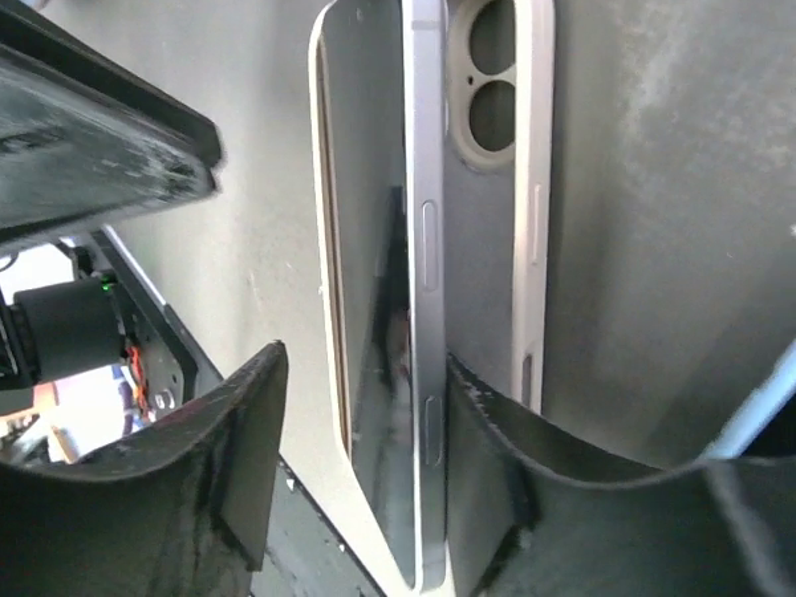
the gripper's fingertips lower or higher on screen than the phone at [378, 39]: Lower.
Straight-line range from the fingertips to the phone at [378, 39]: 8 cm.
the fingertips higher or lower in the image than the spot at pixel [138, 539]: Higher.
